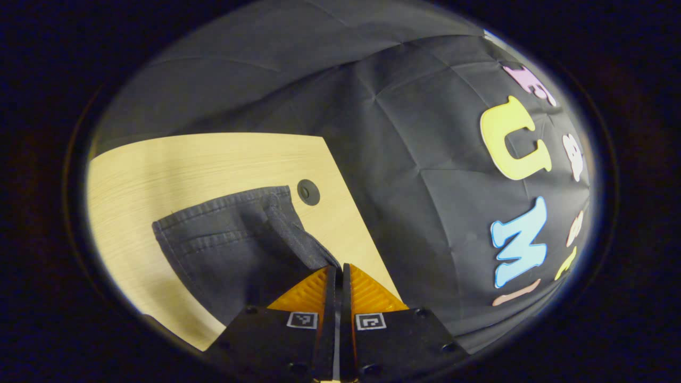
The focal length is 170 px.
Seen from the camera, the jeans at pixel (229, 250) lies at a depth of 18.8 cm.
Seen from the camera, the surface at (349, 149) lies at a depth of 71.6 cm.
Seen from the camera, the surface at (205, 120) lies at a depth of 58.0 cm.
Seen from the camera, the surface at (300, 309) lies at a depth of 6.9 cm.
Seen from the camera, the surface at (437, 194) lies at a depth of 54.5 cm.
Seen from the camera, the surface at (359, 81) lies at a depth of 62.7 cm.
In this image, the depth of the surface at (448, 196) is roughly 52.5 cm.
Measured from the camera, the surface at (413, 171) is 58.9 cm away.
